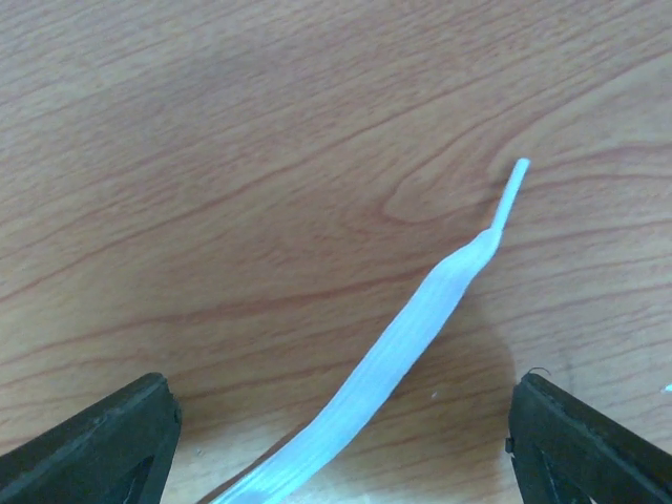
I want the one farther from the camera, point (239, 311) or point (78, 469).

point (239, 311)

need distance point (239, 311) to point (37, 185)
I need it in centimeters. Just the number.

5.9

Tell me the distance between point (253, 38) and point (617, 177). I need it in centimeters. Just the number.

9.4

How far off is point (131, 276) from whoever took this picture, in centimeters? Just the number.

10.0

